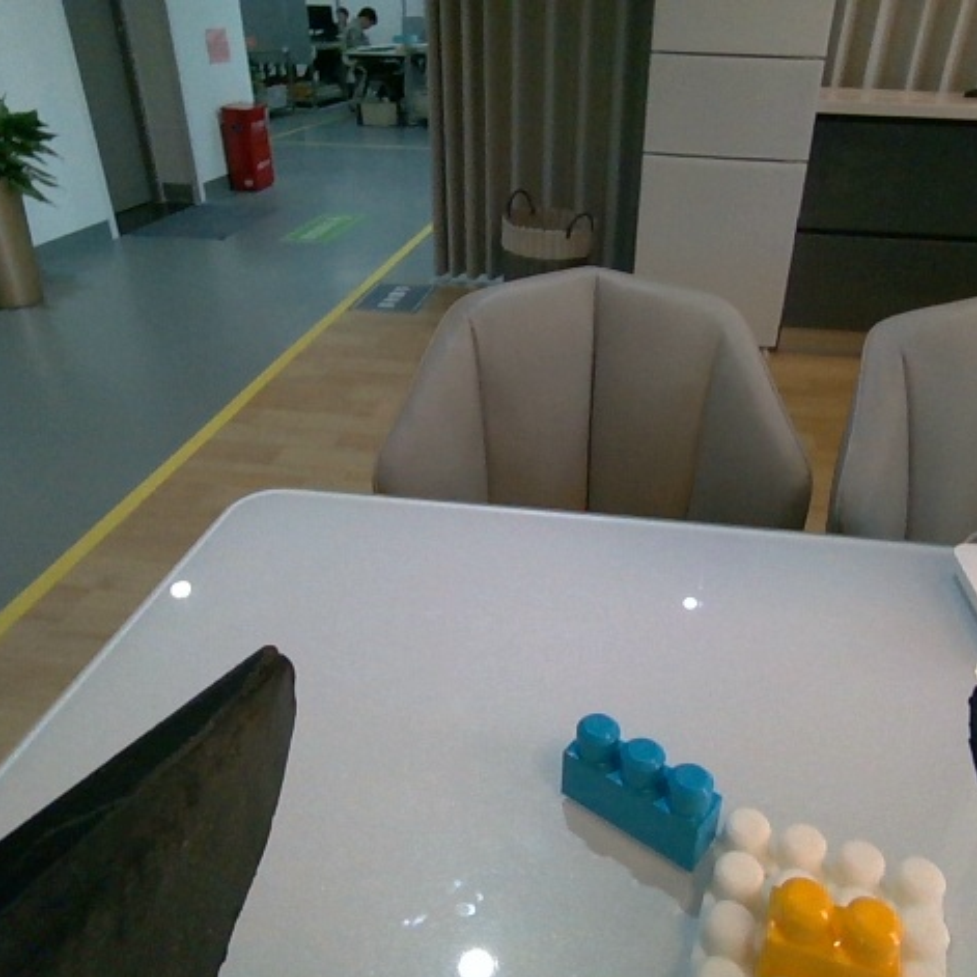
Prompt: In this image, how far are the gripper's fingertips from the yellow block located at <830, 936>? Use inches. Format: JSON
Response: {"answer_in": 14.3}

